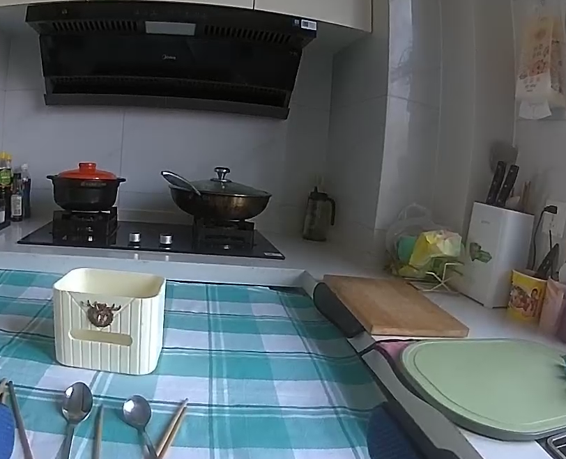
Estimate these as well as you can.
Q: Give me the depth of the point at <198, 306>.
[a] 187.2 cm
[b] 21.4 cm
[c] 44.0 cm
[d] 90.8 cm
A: [d] 90.8 cm
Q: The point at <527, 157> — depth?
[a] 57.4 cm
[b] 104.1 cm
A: [b] 104.1 cm
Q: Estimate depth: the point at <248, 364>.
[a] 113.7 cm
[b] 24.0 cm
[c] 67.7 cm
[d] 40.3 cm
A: [c] 67.7 cm
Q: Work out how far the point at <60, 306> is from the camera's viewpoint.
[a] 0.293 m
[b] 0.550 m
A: [b] 0.550 m
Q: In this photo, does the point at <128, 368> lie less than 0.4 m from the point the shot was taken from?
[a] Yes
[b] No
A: [b] No
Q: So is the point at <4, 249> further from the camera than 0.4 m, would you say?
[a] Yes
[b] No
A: [a] Yes
